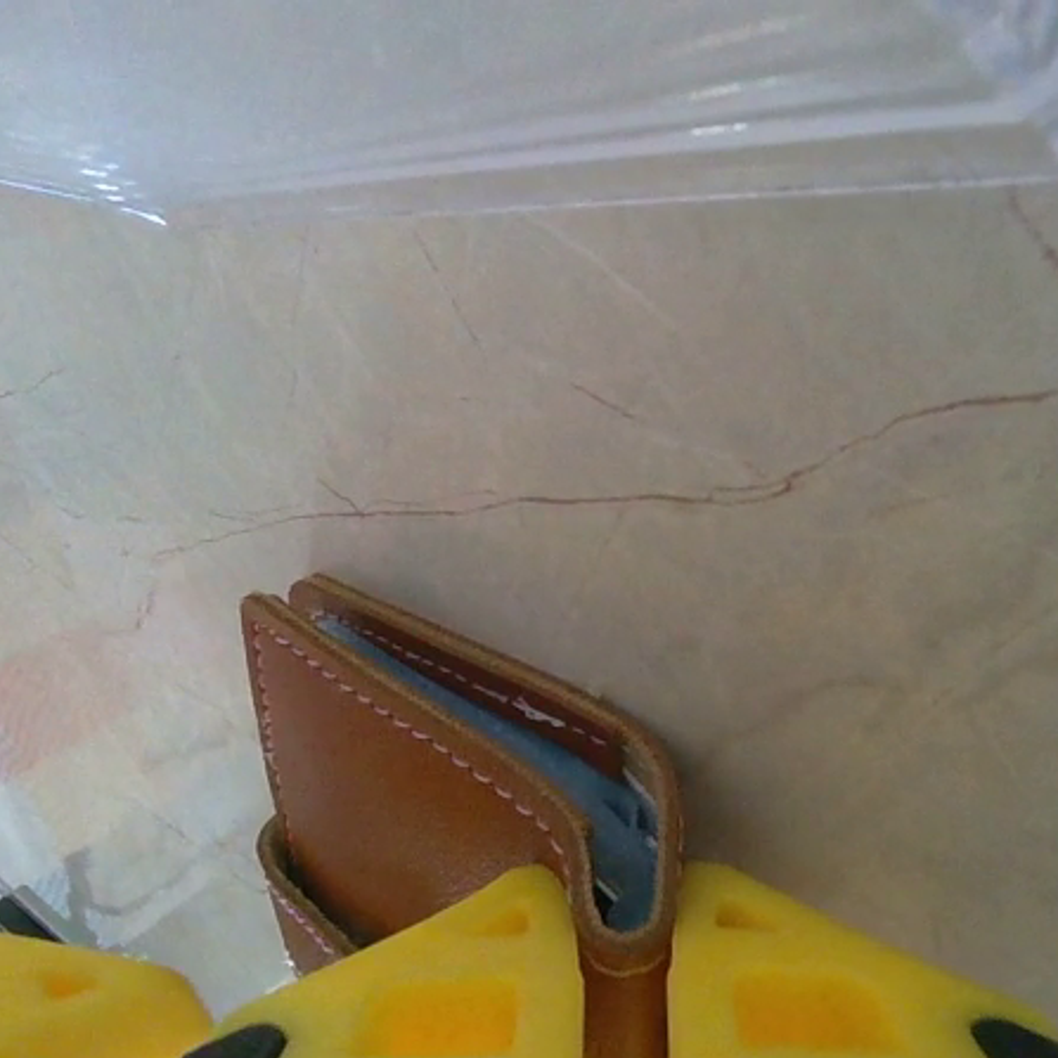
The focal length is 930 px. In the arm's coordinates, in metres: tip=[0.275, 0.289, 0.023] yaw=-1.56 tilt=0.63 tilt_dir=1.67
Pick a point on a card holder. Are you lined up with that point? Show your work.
Card holder: pixel (457, 758)
Going straight down, the gripper lands at: (697, 839)
Error right in the image ≈ -0.019 m
Error up in the image ≈ 0.013 m
Image right, in the arm's axes = (cos(yaw), sin(yaw)) = (cos(-1.56), sin(-1.56)) = (0.011, -1.000)
Image up, in the arm's axes = (-sin(yaw), cos(yaw)) = (1.000, 0.011)
Move = error right × image right + error up × image up = -0.019 × (0.011, -1.000) + 0.013 × (1.000, 0.011) = (0.013, 0.019) m
Target = tip + move = (0.275, 0.289) + (0.013, 0.019) = (0.288, 0.308) m
Length of the move = √(0.013² + 0.019²) = 0.023 m
Lined up (within 0.02 m)? 0.023 ≥ 0.02, so no
